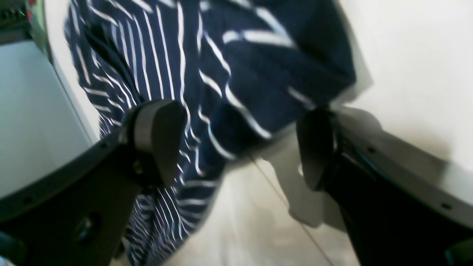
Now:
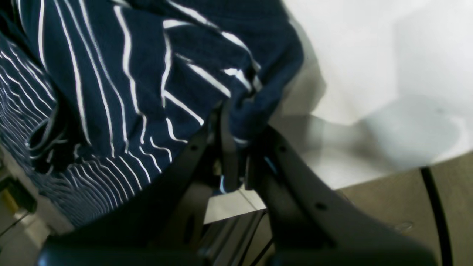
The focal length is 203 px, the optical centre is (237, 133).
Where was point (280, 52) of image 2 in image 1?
moved
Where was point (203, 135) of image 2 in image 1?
moved
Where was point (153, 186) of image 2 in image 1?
on the gripper
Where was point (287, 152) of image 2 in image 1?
on the gripper
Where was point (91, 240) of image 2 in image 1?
on the gripper
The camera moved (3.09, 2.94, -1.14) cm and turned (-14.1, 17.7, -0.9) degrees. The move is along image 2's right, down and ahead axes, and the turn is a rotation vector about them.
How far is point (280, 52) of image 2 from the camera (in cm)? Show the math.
Same point in image 1: it moved, so can't triangulate
Depth ≈ 8.9 cm
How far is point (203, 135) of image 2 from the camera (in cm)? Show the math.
Same point in image 1: it moved, so can't triangulate
Depth ≈ 9.1 cm
